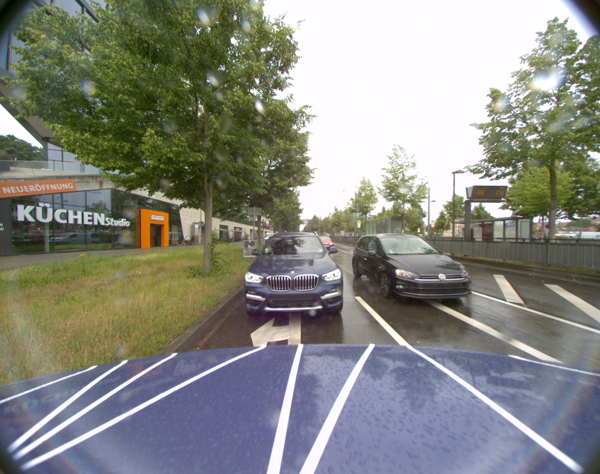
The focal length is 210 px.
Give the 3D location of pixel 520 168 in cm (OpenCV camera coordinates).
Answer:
(871, -279, 835)

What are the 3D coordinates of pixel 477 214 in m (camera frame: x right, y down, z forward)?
(31.32, -4.47, 37.40)

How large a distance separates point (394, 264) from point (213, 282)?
534 centimetres

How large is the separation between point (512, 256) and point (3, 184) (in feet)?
82.7

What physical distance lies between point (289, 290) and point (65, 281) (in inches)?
286

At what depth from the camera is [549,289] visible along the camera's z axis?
20.0 feet

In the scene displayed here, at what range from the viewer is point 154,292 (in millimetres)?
5438

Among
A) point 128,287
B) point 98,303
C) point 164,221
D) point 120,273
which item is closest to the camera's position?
point 98,303

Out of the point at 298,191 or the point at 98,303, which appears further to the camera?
the point at 298,191

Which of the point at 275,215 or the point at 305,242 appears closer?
the point at 305,242

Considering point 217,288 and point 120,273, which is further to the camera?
point 120,273

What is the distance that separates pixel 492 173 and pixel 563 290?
5.17m

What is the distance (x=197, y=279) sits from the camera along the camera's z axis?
676 cm

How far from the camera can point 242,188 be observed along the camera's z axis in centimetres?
924

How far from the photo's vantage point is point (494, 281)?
7216 millimetres

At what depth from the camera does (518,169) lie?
331 inches

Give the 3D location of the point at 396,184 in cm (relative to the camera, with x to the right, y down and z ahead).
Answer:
(738, -424, 1628)

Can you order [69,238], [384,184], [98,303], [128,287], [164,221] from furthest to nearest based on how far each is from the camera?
[69,238], [164,221], [384,184], [128,287], [98,303]

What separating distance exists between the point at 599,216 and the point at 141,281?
135 ft

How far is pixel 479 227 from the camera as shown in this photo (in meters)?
23.8

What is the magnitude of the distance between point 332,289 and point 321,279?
13.0 inches

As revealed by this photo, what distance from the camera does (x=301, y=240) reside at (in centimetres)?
545

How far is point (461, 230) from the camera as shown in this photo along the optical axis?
25961mm
